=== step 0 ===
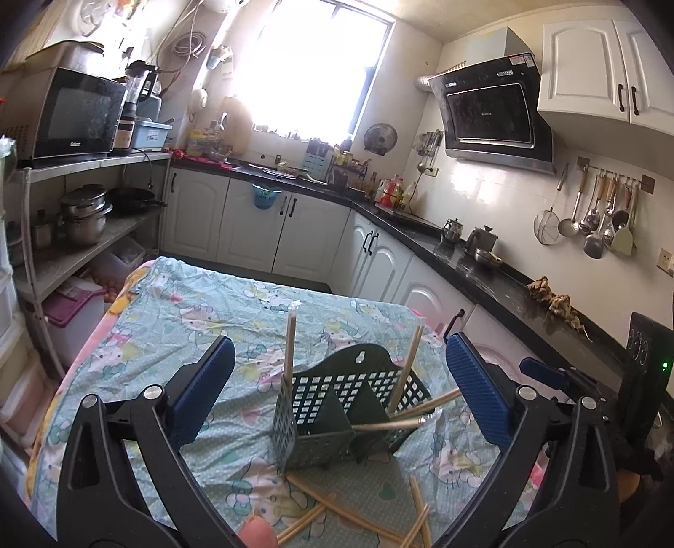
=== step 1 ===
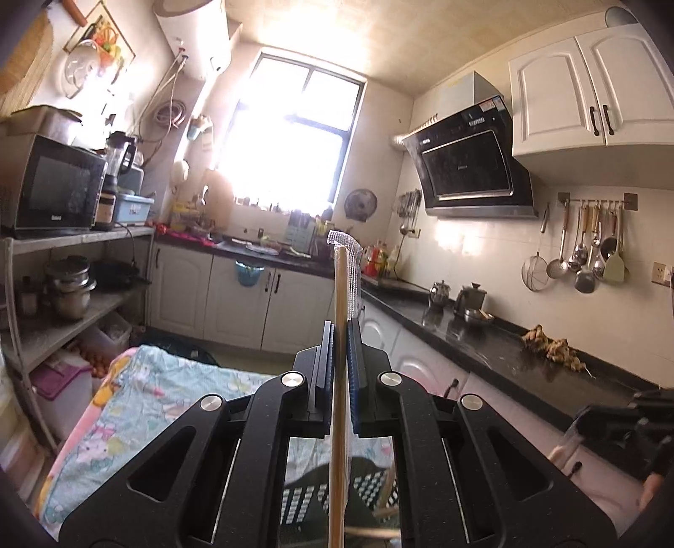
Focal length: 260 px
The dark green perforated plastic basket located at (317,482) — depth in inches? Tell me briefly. 8 inches.
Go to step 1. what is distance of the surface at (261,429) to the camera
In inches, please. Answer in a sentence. The depth is 2 inches.
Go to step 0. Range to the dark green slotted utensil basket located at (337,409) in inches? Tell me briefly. 10 inches or so.
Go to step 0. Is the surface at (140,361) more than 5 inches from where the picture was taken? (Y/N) Y.
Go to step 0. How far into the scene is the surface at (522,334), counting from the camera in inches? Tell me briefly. 19 inches.
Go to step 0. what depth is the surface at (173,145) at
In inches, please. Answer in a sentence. It's roughly 57 inches from the lens.
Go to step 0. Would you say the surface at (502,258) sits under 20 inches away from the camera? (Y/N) N.
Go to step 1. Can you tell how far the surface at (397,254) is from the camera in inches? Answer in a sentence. That's 78 inches.
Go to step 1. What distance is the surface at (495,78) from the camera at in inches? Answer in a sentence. It's about 46 inches away.
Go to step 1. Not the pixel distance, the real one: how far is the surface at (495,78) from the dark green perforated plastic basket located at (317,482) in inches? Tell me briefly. Around 84 inches.
